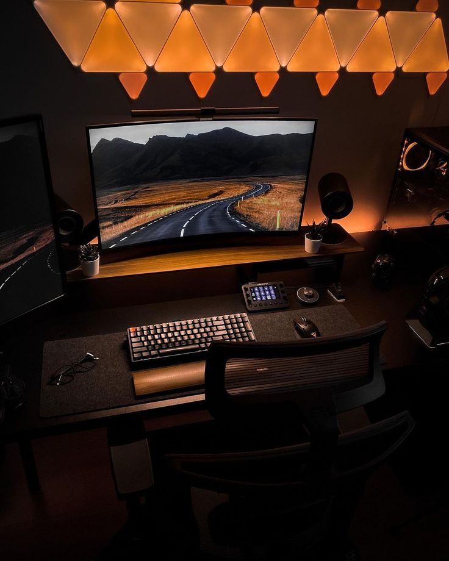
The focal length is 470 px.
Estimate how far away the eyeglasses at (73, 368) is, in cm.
147.9
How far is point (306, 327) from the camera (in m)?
1.631
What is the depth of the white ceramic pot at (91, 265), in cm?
171.2
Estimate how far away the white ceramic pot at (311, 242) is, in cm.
191.2
